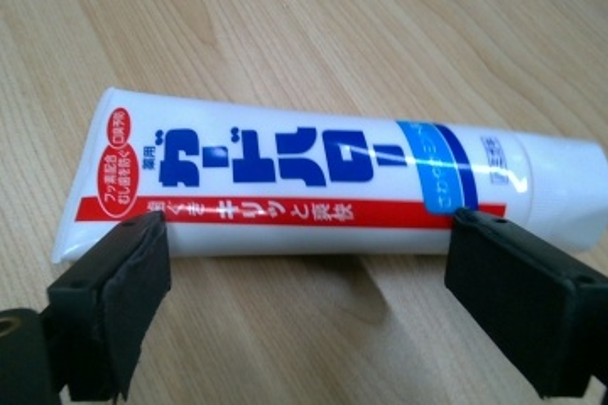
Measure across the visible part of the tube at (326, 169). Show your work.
Real span: about 14.7 cm
Endpoints: (76, 175), (606, 163)
Span in pixels = sqrt((606 - 76)^2 + (175 - 163)^2) = 530 px
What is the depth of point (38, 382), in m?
0.05
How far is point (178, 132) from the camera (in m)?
0.09
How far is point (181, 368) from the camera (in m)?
0.10
